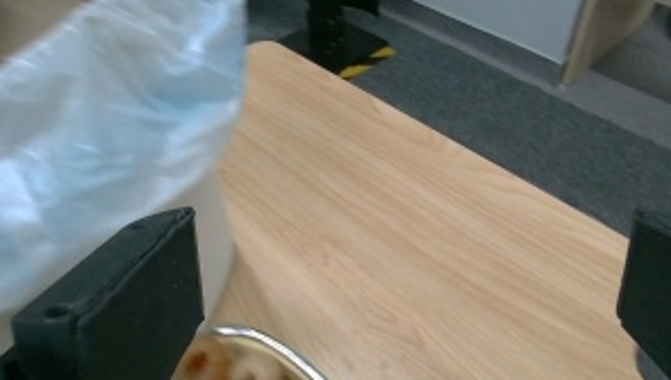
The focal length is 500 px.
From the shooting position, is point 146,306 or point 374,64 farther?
point 374,64

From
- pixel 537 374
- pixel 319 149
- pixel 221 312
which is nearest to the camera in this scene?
pixel 537 374

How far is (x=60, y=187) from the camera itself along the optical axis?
0.17m

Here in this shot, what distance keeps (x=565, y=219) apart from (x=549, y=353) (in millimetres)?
128

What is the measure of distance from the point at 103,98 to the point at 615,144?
1.42m

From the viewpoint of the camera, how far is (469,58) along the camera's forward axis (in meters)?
1.65

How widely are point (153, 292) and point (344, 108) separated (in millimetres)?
468

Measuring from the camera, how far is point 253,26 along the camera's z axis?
1.81m

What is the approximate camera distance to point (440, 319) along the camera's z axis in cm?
35.6

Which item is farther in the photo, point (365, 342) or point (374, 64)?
point (374, 64)

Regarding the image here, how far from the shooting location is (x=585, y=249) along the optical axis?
38.8 centimetres

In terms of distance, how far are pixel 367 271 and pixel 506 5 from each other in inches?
54.68

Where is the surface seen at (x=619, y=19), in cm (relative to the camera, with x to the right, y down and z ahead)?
(91.2, -54.7, 152.8)

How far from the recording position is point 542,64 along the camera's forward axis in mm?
1525

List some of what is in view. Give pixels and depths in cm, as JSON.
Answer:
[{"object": "liner", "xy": [32, 96], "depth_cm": 17.0}]

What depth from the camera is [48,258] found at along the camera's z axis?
17.3 cm

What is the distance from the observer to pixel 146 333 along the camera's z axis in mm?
76

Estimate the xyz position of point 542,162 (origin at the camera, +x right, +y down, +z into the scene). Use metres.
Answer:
(0.558, -0.073, 1.296)
